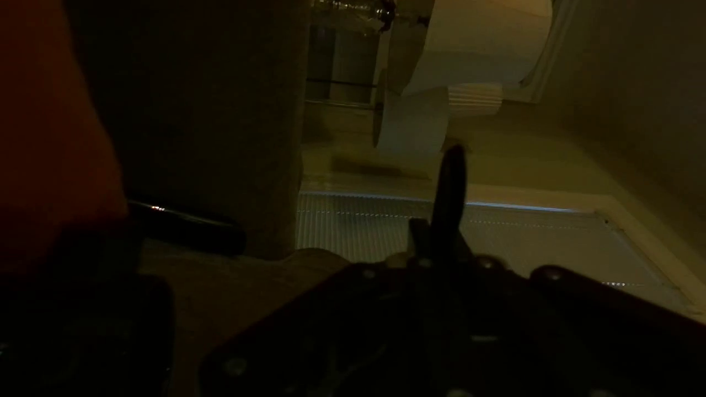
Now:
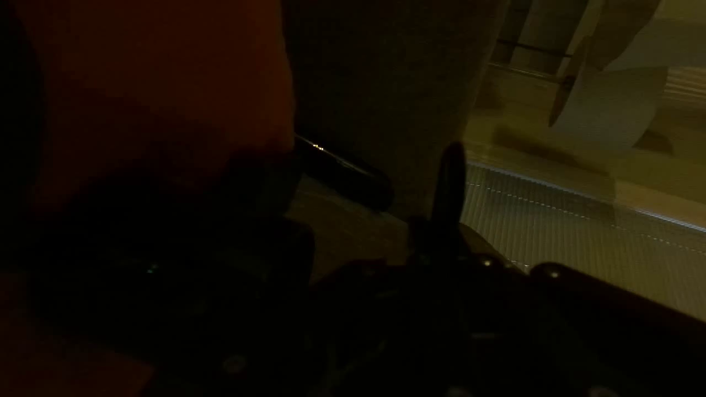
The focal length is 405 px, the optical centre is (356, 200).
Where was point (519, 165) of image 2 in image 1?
[359, 185]
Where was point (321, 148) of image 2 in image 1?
[162, 208]
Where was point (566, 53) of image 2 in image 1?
[372, 84]
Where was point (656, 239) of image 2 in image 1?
[476, 222]
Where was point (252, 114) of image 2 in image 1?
[75, 187]
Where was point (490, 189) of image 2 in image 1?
[339, 213]
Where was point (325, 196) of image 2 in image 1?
[176, 254]
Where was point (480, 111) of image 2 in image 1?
[314, 145]
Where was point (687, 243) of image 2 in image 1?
[497, 219]
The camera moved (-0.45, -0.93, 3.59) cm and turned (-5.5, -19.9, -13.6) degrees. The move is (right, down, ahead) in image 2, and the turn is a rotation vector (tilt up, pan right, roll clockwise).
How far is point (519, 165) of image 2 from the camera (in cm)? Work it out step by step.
In image 1: (359, 185)
Lens distortion: small
Corrected for the turn = (359, 185) rotated by (5.5, 19.9, 13.6) degrees = (514, 162)
Disparity in x = 514 - 519 = -5 px, too small to triangulate
Depth ≈ 140.2 cm
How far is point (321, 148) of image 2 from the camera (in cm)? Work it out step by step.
In image 1: (162, 208)
Lens distortion: small
Corrected for the turn = (162, 208) rotated by (5.5, 19.9, 13.6) degrees = (321, 144)
Disparity in y = 144 - 148 = -4 px, too small to triangulate
Depth ≈ 45.3 cm
